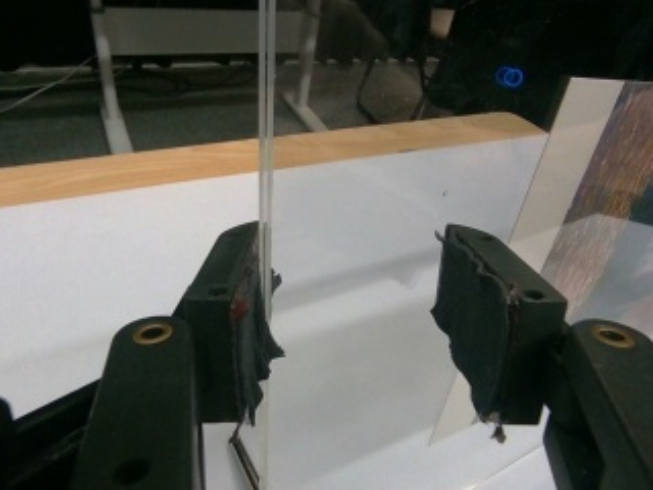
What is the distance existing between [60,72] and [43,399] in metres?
2.085

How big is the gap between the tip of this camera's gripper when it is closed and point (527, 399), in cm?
5.1

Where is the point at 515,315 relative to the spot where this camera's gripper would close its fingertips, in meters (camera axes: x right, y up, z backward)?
(0.024, -0.004, 0.042)

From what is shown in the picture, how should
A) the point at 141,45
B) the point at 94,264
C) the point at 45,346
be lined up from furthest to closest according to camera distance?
1. the point at 141,45
2. the point at 94,264
3. the point at 45,346

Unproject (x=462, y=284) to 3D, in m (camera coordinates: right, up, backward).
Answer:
(0.027, -0.008, -0.088)

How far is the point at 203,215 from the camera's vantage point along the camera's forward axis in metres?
0.344

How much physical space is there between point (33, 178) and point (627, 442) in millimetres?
437

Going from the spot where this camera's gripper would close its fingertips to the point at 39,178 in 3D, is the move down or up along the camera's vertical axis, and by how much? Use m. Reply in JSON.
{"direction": "up", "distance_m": 0.065}

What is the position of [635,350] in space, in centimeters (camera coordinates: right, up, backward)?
(4.4, -1.5, -6.4)

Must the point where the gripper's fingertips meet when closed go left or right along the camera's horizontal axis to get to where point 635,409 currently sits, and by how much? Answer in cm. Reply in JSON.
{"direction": "right", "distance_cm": 3.1}

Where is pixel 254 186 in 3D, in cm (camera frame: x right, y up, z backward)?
(-6.3, 5.0, -38.3)

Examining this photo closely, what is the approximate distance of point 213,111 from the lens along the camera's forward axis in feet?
6.118

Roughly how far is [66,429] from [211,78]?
2264 millimetres

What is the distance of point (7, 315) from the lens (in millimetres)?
248

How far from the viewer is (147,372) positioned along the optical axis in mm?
60

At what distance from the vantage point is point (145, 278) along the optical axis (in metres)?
0.286

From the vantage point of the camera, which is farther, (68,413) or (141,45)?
(141,45)

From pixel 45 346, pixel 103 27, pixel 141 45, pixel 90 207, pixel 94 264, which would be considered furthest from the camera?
pixel 141 45

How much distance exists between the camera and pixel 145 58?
201.0 centimetres

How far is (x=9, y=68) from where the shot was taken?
5.824 feet

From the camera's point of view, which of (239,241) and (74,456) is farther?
(239,241)

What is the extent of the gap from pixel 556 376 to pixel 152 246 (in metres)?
0.288

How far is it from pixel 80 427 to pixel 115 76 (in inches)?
88.06

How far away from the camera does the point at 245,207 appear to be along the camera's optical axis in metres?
0.360

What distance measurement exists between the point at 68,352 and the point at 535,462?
10.19 inches

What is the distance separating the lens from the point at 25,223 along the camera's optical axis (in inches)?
11.98

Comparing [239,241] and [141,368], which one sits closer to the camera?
[141,368]
